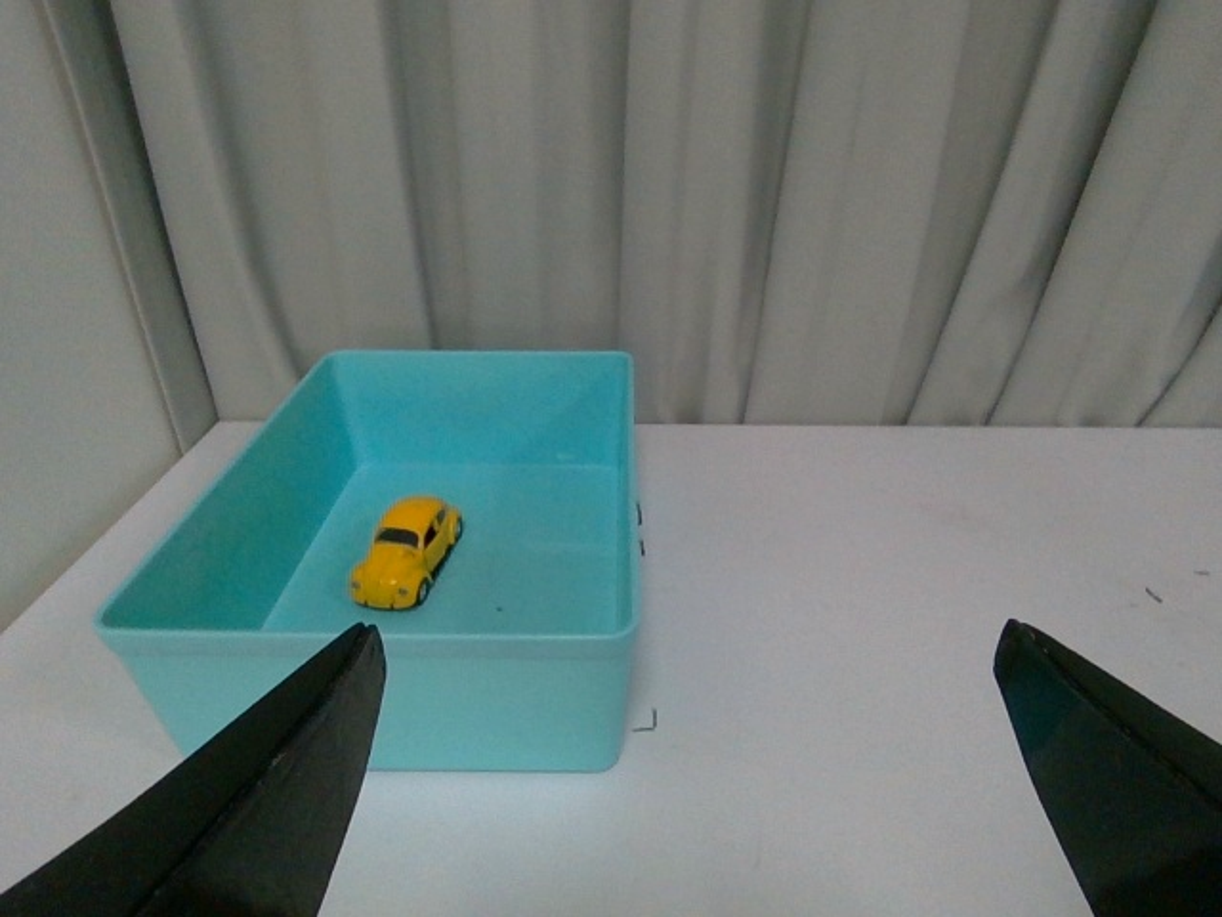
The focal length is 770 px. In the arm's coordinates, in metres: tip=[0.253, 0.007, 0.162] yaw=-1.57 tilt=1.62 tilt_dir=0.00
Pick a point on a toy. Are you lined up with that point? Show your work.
Toy: at (407, 551)
Where the gripper would land if it went straight down: below the picture
Offset right in the picture: about -0.129 m
Offset up in the picture: about 0.319 m
Picture right, in the arm's axes = (cos(yaw), sin(yaw)) = (cos(-1.57), sin(-1.57)) = (0.001, -1.000)
Picture up, in the arm's axes = (-sin(yaw), cos(yaw)) = (1.000, 0.001)
Move = offset right * picture right + offset up * picture up = -0.129 * (0.001, -1.000) + 0.319 * (1.000, 0.001) = (0.319, 0.129) m
New position = tip + move = (0.253, 0.007) + (0.319, 0.129) = (0.572, 0.136) m
Distance to move = sqrt(0.319^2 + 0.129^2) = 0.344 m
Lined up (within 0.02 m)? 0.344 >= 0.02, so no
